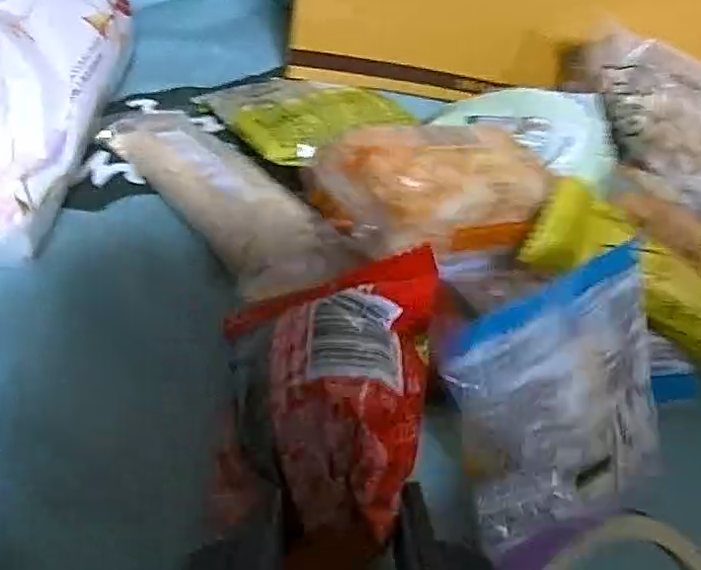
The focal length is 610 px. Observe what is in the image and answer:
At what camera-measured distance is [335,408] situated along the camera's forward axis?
0.371ft

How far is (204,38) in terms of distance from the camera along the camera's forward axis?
1.100 ft

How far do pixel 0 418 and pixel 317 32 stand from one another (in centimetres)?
23.0

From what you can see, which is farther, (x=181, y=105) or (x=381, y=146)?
(x=181, y=105)

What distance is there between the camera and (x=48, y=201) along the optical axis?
192mm

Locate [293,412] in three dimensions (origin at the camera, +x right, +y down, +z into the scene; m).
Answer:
(-0.011, 0.025, 0.117)

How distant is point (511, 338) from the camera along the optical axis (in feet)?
0.414

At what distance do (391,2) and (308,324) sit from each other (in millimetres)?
210

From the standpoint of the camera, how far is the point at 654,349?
0.594 ft

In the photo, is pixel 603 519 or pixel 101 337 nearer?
pixel 603 519

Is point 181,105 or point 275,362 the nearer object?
point 275,362

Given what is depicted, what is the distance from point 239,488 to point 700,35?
0.316 metres

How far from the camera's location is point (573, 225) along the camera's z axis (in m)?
0.189

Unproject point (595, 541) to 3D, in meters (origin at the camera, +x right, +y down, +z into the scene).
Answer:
(0.068, 0.069, 0.146)

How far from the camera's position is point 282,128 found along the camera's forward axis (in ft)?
0.752

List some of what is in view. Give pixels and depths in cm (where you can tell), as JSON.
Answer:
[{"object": "red crinkled foil snack packet", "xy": [346, 398], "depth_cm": 11.3}, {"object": "blue-edged clear packet", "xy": [552, 390]}]

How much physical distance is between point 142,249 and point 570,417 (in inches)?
5.82

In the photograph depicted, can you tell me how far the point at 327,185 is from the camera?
0.184m
